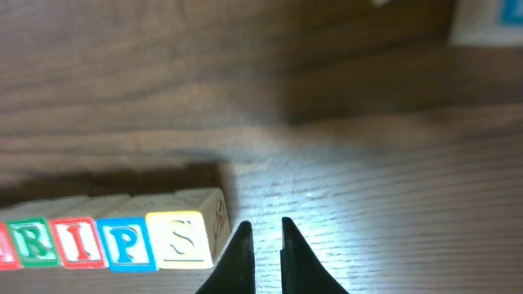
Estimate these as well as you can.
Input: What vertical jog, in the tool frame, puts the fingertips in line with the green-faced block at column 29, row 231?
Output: down: 1.3 inches
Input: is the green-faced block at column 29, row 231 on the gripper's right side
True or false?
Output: false
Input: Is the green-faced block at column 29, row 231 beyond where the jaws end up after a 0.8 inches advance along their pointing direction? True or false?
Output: true
